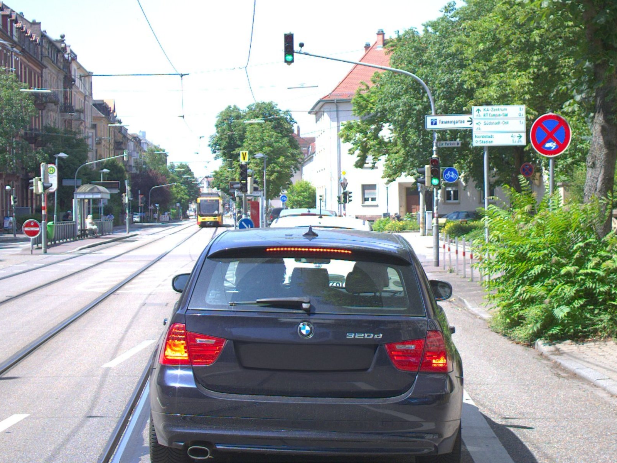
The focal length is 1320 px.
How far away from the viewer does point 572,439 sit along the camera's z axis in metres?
9.36

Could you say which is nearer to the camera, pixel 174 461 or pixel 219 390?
pixel 219 390

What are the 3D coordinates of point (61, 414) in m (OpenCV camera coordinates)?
(-1.85, 1.36, 9.86)

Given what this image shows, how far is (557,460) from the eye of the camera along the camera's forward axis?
27.8 ft

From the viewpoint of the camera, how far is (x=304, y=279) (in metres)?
7.60

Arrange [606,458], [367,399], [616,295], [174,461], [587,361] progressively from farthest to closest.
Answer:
[616,295], [587,361], [606,458], [174,461], [367,399]

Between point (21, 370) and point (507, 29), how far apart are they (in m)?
34.6

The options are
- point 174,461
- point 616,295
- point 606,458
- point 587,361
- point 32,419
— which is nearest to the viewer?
point 174,461

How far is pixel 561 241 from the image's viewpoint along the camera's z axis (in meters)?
16.3

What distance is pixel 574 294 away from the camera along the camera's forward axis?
15.8 m

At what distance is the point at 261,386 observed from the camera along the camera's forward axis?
6.85 meters

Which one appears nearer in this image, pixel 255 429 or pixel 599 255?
pixel 255 429

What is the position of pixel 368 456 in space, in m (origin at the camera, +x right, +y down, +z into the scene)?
(0.30, 1.12, 6.63)

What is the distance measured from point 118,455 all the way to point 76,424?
4.15 ft

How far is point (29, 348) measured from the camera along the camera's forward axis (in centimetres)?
1482

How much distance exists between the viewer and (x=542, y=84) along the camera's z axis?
143 ft

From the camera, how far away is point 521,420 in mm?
10149

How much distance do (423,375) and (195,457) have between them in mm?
1350

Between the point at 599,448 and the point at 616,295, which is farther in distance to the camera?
the point at 616,295

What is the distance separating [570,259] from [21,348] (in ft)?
22.2

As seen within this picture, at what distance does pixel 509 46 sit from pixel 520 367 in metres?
34.1

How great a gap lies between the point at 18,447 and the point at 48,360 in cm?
517

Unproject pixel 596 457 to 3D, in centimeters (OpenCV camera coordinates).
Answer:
(188, 146, 863)
